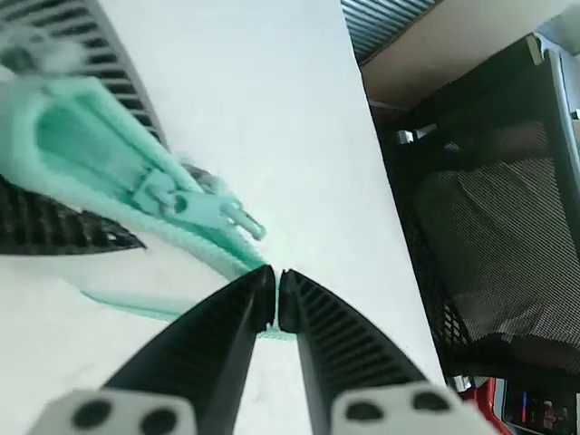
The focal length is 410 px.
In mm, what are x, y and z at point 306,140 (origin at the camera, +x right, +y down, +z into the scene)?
(9, -83, 437)

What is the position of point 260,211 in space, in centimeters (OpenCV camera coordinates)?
(-3.4, -0.6, 37.2)

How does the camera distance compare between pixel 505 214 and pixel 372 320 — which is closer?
pixel 372 320

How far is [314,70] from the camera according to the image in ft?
1.547

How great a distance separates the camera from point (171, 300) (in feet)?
0.983

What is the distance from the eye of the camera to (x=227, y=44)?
0.389 m

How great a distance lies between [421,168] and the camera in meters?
0.738

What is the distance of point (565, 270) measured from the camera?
1.799ft

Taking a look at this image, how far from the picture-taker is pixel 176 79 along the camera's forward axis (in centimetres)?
34.2

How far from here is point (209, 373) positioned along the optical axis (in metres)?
0.084

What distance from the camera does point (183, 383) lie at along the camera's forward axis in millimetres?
80

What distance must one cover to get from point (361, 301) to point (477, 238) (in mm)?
326

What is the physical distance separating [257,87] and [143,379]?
363 mm

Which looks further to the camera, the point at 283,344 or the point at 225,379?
the point at 283,344

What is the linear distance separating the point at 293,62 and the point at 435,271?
480 millimetres

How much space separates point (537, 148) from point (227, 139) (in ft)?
1.434

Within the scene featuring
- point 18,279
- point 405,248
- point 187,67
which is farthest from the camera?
point 405,248
